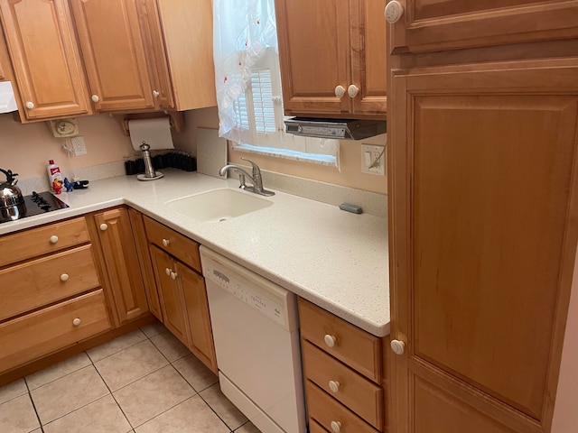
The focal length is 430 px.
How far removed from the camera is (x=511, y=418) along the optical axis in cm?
83

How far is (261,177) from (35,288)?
131 cm

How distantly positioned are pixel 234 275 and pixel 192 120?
1.57 m

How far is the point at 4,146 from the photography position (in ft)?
8.16

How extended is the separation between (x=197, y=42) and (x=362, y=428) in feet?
6.50

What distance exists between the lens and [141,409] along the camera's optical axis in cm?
208

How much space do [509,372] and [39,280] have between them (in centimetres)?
224

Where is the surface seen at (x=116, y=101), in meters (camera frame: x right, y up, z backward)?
(-0.99, 0.66, -2.45)

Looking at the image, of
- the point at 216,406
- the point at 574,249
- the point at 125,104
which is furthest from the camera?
the point at 125,104

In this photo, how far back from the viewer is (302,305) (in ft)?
4.32

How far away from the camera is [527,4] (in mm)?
622

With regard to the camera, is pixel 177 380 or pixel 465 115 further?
pixel 177 380

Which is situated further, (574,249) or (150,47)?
(150,47)

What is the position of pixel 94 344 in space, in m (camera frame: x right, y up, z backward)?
(-1.19, -0.78, -2.60)

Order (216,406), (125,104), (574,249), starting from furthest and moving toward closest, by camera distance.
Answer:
(125,104) → (216,406) → (574,249)

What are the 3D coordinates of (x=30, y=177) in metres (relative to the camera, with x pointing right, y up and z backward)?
(-1.58, 0.24, -2.60)

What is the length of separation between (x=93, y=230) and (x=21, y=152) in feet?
2.37

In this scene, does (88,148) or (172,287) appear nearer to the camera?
(172,287)

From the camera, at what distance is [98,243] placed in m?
2.38

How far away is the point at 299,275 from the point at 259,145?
3.84 feet

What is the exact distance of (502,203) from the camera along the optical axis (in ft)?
2.38

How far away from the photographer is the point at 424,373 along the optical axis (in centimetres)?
98

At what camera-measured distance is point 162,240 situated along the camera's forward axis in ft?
7.01
